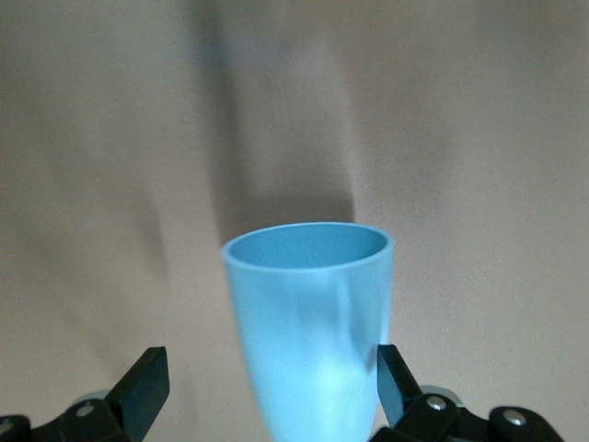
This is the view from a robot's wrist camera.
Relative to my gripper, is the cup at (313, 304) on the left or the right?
The answer is right.
